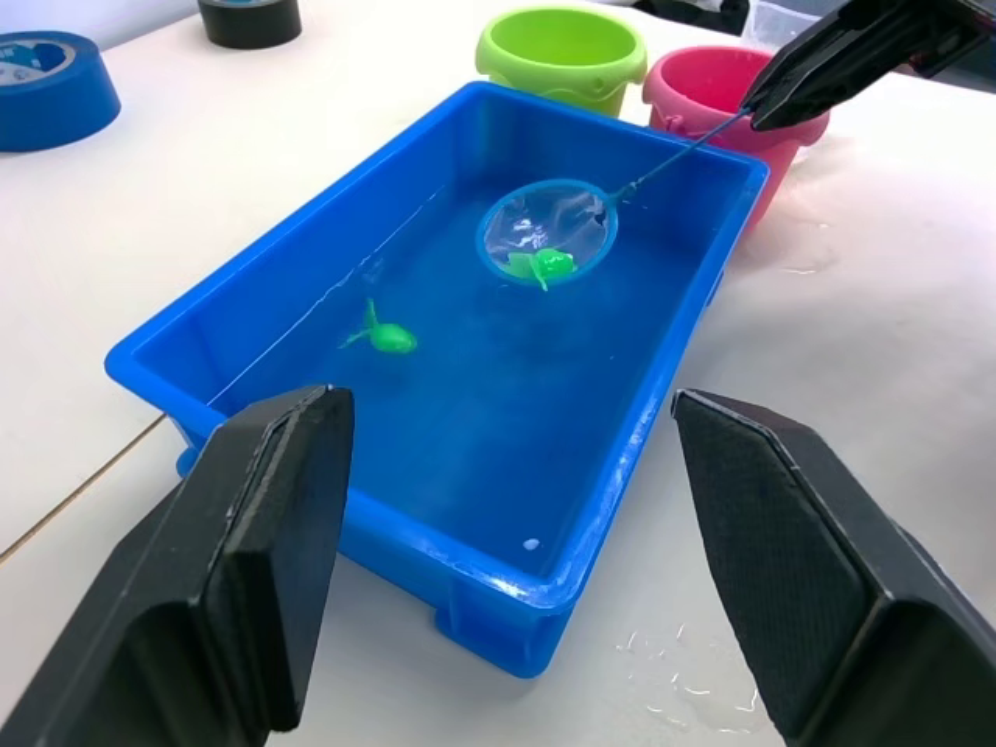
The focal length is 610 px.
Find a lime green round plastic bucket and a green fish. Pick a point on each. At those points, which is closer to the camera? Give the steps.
Lime green round plastic bucket: pixel (568, 55), depth ≈ 45.9 cm
Green fish: pixel (551, 263), depth ≈ 30.3 cm
Comparison: 30.3 < 45.9
Closer: green fish
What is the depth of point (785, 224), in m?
0.432
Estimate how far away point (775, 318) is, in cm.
36.6
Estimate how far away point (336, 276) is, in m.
0.315
